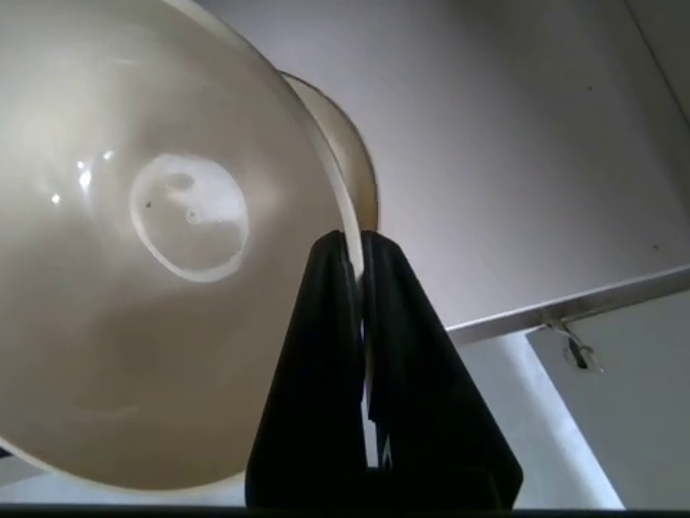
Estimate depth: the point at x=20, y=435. Somewhere near 15.7 cm.
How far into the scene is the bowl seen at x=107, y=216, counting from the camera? The depth is 19.1 cm.
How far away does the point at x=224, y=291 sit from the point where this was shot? It's about 19.2 cm away.
